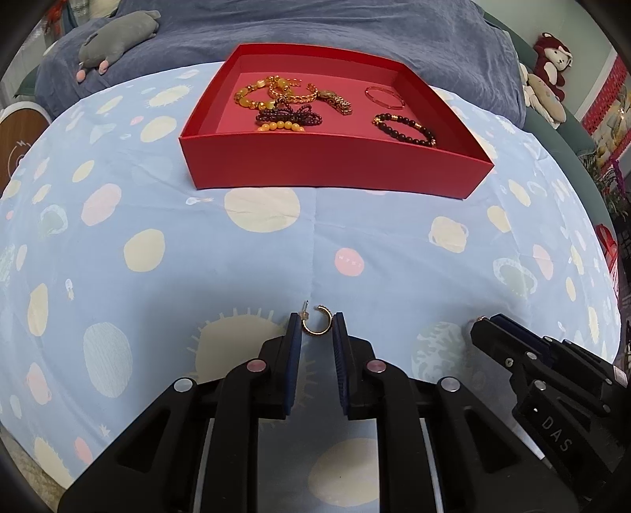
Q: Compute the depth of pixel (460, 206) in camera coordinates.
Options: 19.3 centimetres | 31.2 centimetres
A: 19.3 centimetres
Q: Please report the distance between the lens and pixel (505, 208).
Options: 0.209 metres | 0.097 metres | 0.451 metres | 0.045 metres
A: 0.209 metres
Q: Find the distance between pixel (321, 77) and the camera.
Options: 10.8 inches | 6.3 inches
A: 10.8 inches
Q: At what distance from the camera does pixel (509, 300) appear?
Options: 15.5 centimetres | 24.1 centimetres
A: 15.5 centimetres
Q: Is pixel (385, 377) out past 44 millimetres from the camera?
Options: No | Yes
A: Yes
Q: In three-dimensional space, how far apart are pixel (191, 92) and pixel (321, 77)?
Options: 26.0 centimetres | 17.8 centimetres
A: 17.8 centimetres
